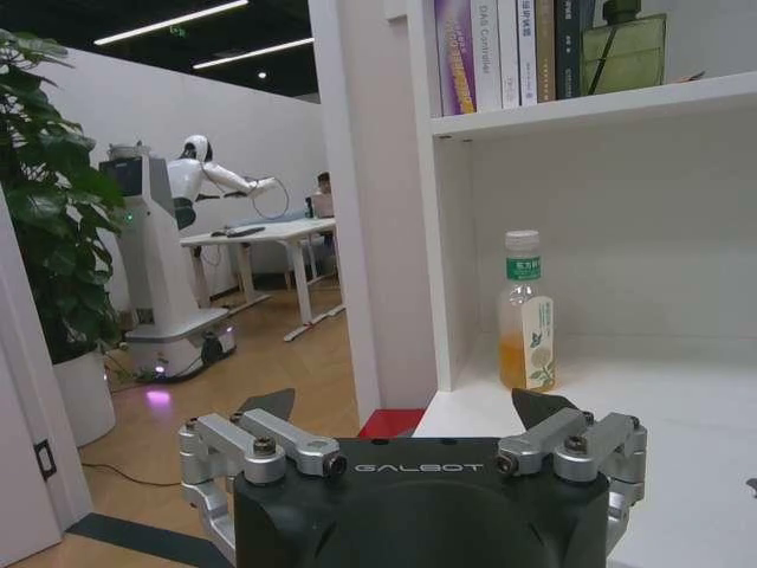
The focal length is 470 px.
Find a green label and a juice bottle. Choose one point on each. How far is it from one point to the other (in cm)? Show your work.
Green label: pixel (522, 269), depth: about 56.2 cm
Juice bottle: pixel (524, 310), depth: about 55.8 cm
Offset in the image plane: about 5.0 cm
Depth offset = 56.2 - 55.8 = 0.4 cm
Distance = sqrt(offset in the image plane^2 + depth offset^2) = sqrt(5.0^2 + 0.4^2) = 5.0 cm
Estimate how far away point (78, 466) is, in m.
1.599
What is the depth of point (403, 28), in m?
0.755
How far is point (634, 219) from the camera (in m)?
0.702
